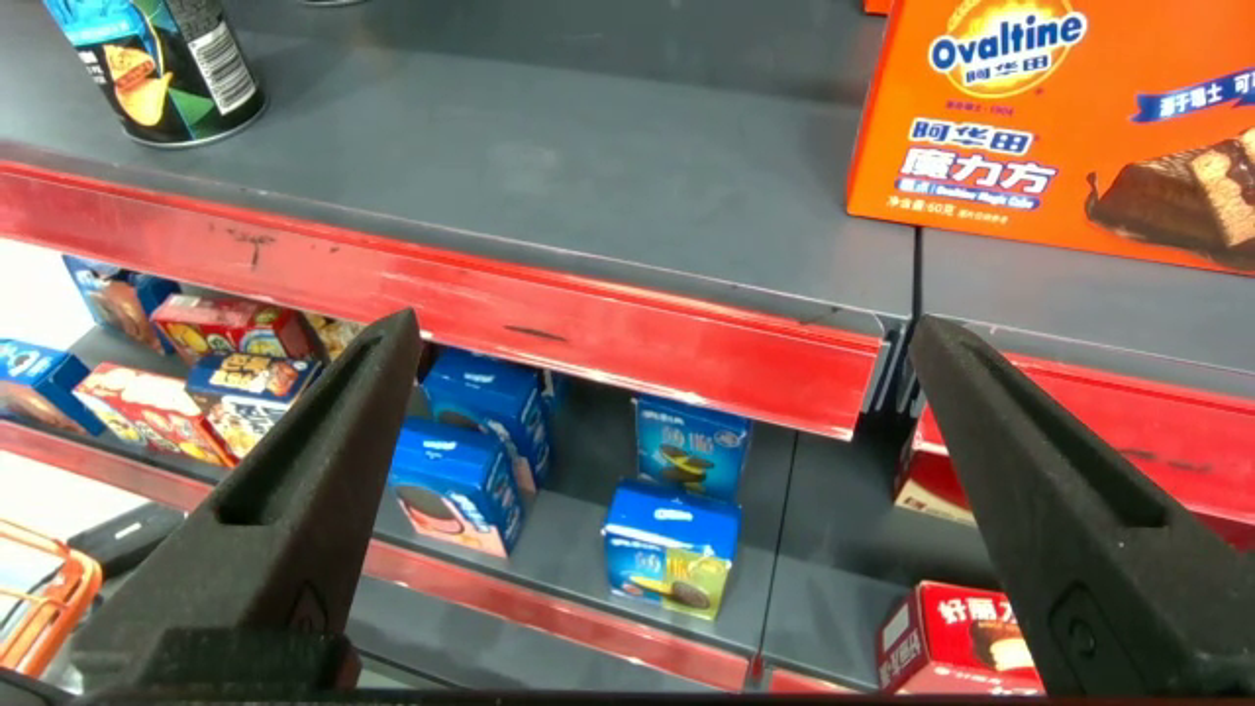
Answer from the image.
Would a person carrying the waffle box near (669, 530) over to the red chip can near (153, 46) have to move it toward the right or the left side of the photo? Left.
the move from the orange box near (1055, 134) to the waffle box near (669, 530) in camera left/right, up/down, forward/back? I need it in inches. Left: 4.2 in / down: 7.9 in / forward: 10.3 in.
To get the waffle box near (669, 530) to the red chip can near (153, 46), which way does it have to go in the frame: down or up? Up.
Does the waffle box near (669, 530) have a width smaller than 3 in? No.
would the red chip can near (153, 46) travel farther from the camera or closer to it on its way to the waffle box near (669, 530)? Farther.
